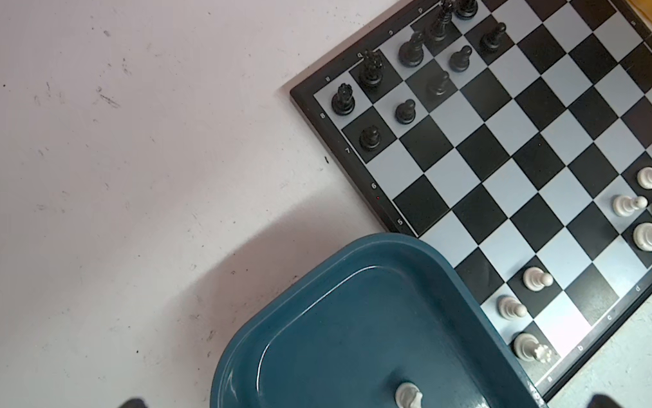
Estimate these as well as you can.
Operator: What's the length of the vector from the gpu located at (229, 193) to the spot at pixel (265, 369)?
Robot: This photo doesn't show any gpu.
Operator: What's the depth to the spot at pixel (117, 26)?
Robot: Approximately 35.5 centimeters.
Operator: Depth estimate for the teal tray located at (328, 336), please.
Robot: Roughly 31.9 centimeters.
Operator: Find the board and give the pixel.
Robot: (530, 149)
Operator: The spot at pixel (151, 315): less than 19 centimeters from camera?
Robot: No
